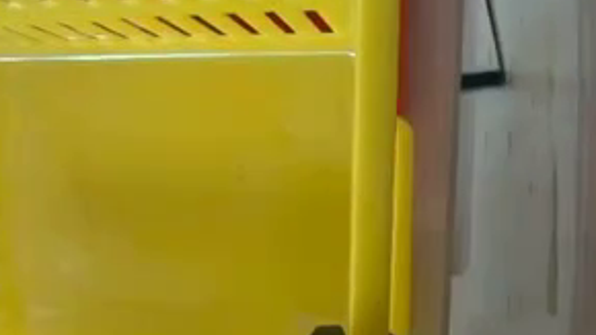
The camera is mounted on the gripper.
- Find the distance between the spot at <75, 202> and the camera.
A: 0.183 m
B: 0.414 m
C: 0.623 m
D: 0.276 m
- A
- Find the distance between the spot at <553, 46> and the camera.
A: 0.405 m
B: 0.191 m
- A
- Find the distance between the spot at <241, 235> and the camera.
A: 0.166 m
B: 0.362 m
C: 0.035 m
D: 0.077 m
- A
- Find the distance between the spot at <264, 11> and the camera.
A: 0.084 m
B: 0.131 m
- B
